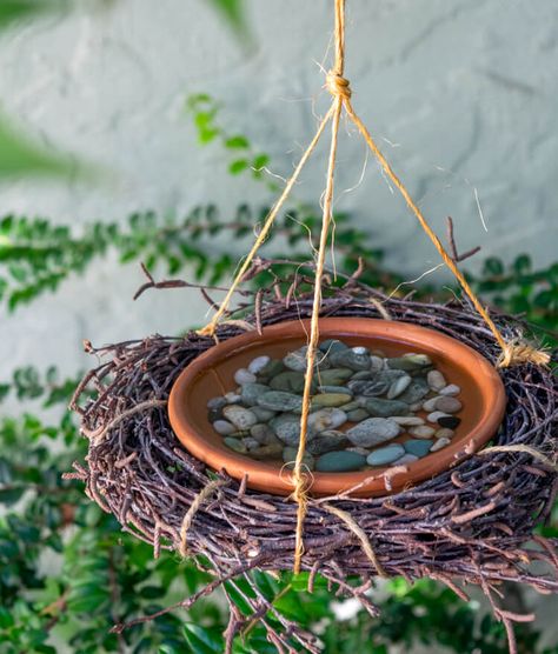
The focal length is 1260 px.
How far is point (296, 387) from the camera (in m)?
0.983
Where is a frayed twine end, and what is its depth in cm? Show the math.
Position in the image: (522, 355)
Edges: (498, 358), (549, 355)
Size in the image = √((549 - 498)² + (358 - 355)²) = 51 px
Actual size ≈ 3.9 cm
Depth = focal length × actual size / size in the image = 1260 × 3.9 / 51 = 96.4 cm
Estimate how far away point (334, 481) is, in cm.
84.2
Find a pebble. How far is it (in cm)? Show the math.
Position in the image: (373, 432)
Edges: (347, 436), (399, 427)
Size in the image = √((399 - 347)² + (436 - 427)²) = 53 px
Actual size ≈ 3.8 cm
Depth = focal length × actual size / size in the image = 1260 × 3.8 / 53 = 90.3 cm
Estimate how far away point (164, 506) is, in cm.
85.7
